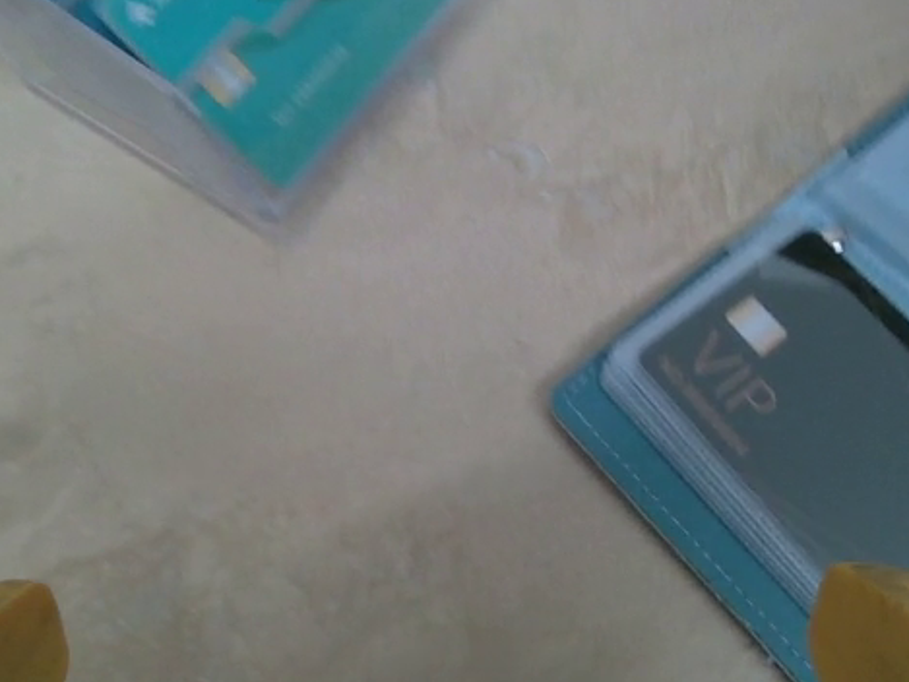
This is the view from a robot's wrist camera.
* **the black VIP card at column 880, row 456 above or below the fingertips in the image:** above
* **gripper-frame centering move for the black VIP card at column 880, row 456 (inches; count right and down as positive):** 3.7, 0.8
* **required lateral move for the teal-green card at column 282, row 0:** left
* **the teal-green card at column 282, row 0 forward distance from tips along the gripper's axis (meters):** 0.127
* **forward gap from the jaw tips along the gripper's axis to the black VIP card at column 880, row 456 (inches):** 2.4
